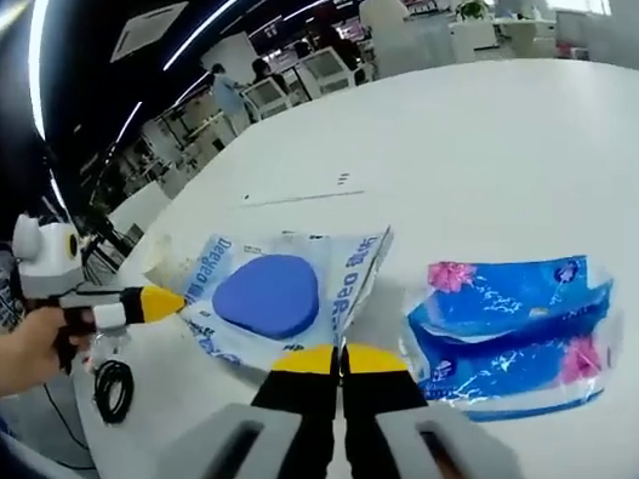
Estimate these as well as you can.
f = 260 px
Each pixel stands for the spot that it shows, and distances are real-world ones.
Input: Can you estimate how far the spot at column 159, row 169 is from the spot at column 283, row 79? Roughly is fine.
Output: 12 feet.
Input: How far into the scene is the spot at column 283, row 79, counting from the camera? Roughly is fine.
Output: 9 feet.
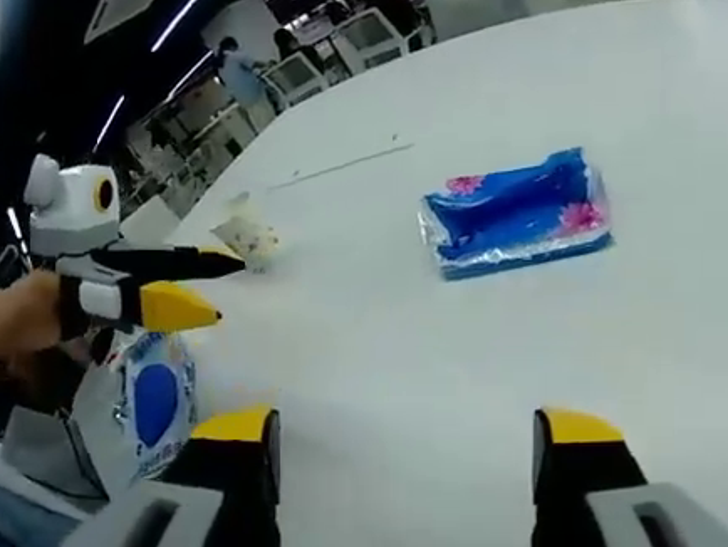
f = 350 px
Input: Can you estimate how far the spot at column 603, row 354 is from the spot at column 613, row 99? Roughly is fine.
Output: 1 foot.
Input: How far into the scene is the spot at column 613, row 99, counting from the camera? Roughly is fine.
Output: 1 foot.
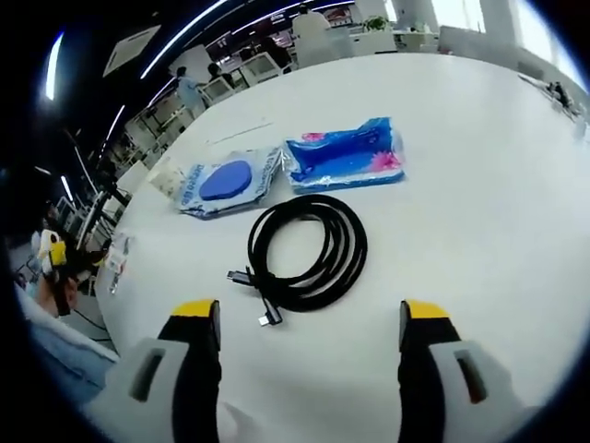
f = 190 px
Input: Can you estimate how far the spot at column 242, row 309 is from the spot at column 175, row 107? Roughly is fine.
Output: 19 feet.
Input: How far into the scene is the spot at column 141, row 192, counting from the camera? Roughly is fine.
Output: 2 feet.
